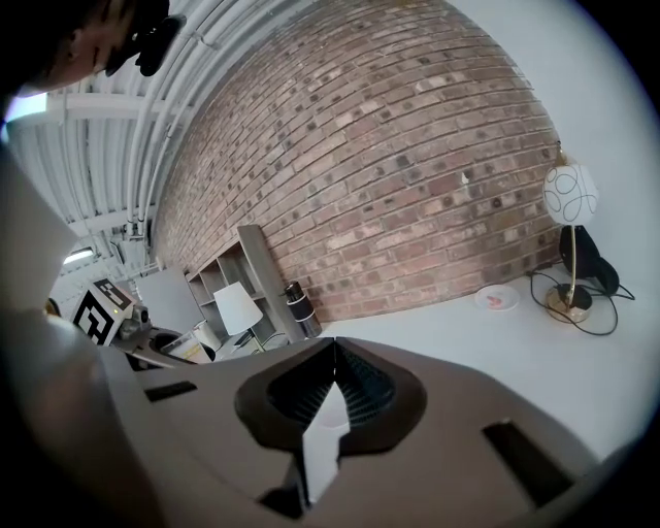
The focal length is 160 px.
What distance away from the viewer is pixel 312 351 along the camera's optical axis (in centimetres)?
8.7

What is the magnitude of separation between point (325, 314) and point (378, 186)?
0.600m

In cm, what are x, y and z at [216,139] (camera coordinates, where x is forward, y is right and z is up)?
(69.0, -74.5, 77.2)

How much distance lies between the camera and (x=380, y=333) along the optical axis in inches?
20.43

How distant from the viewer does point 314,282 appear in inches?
27.75

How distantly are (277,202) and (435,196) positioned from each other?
624 millimetres

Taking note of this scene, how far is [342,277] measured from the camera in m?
0.644

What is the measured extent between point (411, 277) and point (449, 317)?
0.188 metres

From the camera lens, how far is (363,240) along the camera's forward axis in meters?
0.568

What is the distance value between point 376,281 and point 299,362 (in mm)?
554

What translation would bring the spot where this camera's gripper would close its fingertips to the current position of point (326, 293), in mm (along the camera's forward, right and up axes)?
(591, -29, -88)

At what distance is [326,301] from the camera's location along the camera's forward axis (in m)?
0.711

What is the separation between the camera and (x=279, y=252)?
72.7 centimetres

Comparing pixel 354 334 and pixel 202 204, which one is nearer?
pixel 354 334

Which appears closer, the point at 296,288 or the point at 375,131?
the point at 375,131

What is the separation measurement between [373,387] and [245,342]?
1093 millimetres

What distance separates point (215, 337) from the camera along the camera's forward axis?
904mm

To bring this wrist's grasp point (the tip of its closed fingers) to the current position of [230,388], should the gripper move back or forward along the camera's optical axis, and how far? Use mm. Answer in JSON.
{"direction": "back", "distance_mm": 63}

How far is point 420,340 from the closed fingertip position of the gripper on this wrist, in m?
0.438

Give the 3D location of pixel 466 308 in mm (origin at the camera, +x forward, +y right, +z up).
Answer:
(419, 441, -156)

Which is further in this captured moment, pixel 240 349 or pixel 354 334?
pixel 240 349

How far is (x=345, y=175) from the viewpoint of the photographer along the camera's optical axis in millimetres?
520

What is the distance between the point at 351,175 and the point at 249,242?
51.5cm

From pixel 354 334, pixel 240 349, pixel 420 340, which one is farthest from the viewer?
pixel 240 349

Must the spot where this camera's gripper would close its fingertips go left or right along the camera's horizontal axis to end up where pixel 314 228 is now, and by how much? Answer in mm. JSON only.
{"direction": "left", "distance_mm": 76}

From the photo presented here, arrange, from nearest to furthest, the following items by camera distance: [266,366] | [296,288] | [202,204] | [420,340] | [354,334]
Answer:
[266,366] < [420,340] < [354,334] < [296,288] < [202,204]

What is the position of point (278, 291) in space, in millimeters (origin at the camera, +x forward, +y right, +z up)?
(728, -269, -141)
